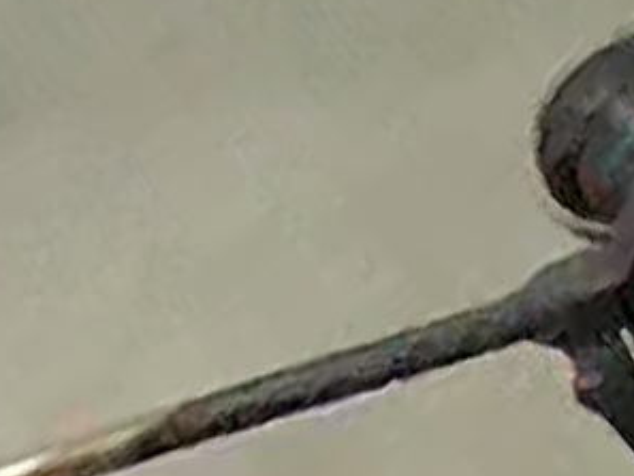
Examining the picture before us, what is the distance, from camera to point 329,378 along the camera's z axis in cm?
62.1

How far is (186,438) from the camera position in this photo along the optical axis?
0.620 metres

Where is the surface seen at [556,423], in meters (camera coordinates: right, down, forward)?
(0.103, 0.080, 0.674)

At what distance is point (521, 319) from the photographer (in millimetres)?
632

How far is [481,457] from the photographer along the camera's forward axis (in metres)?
0.677

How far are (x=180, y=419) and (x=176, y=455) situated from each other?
2.2 cm

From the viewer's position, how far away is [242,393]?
2.004ft

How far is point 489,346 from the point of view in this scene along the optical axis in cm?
63.8

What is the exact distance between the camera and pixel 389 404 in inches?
25.19

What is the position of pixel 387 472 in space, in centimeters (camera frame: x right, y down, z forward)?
(3.0, 9.9, 66.9)

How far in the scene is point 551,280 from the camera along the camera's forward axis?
62.9 centimetres

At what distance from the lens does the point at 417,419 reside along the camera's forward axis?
25.66 inches

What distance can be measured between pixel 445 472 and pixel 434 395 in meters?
0.050

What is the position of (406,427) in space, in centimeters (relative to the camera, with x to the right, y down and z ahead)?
(3.7, 7.9, 65.3)

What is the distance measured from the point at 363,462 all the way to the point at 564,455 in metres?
0.093
